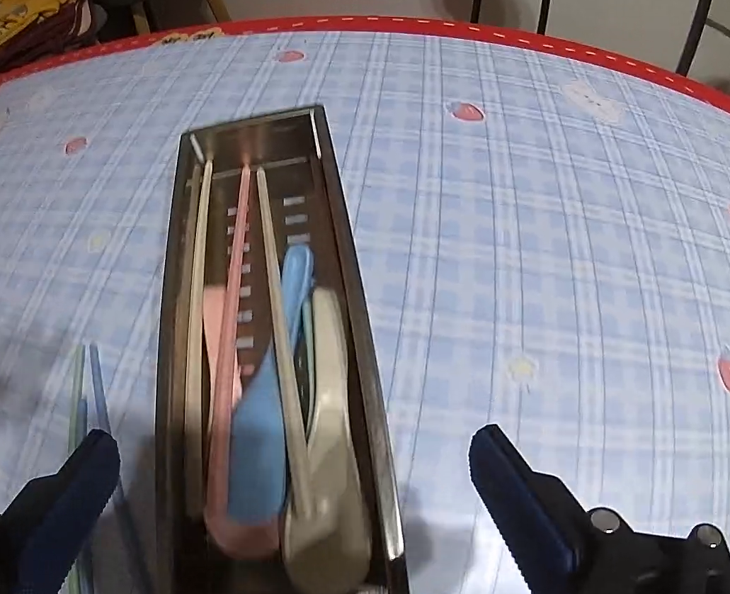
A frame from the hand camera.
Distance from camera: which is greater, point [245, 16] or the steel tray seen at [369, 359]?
point [245, 16]

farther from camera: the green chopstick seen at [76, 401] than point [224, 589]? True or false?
true

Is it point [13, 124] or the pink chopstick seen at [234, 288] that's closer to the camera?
the pink chopstick seen at [234, 288]

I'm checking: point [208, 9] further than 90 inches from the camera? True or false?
false

